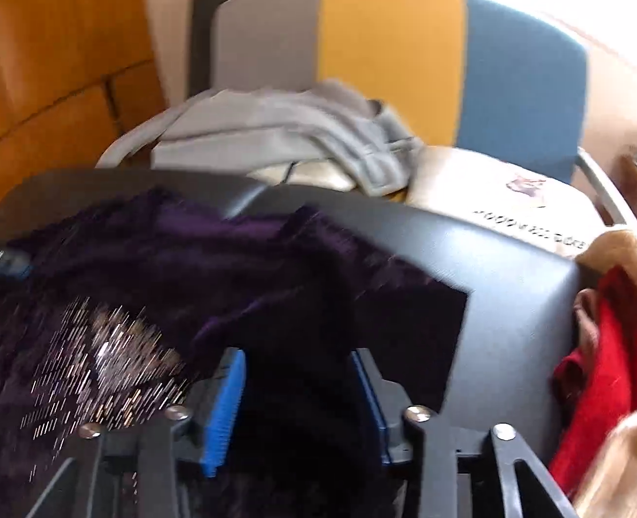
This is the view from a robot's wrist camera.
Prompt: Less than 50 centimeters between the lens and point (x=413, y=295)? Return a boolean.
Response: true

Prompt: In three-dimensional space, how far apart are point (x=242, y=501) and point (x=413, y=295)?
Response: My estimate is 17.2 centimeters.

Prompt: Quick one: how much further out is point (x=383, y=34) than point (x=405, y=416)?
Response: Depth difference is 50.5 centimeters.

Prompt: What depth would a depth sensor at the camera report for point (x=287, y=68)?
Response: 71.9 centimeters from the camera.

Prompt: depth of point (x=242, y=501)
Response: Roughly 12.5 centimeters.

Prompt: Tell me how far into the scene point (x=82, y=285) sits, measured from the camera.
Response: I'd say 22.0 centimeters.

